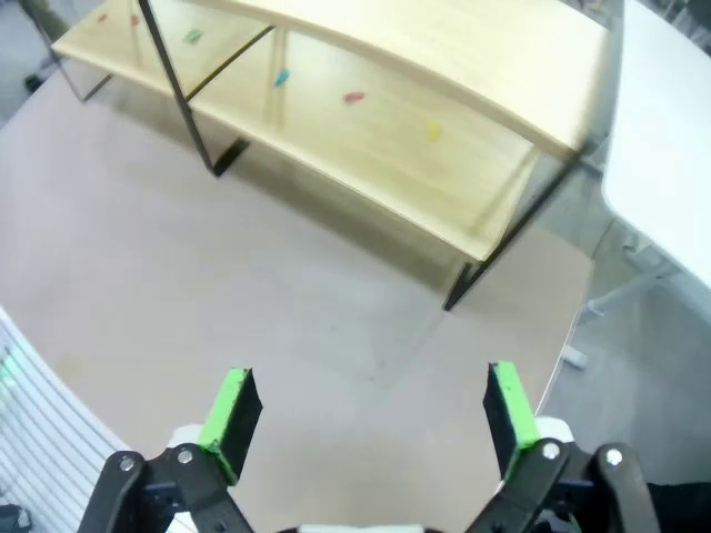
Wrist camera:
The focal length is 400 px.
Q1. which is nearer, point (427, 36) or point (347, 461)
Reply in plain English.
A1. Point (427, 36).

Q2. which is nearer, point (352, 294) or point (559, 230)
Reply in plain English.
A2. Point (352, 294).

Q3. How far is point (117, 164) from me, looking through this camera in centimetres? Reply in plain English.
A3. 58.7 cm from the camera.

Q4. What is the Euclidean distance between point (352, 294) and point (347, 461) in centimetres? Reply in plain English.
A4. It's about 21.5 cm.

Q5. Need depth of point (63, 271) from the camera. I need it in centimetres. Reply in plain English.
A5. It's about 52.2 cm away.

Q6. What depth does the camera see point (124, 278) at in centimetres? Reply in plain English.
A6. That's 52.3 cm.

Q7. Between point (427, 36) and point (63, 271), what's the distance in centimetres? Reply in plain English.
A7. About 60.8 cm.

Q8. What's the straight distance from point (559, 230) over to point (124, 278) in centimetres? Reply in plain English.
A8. approx 156.4 cm

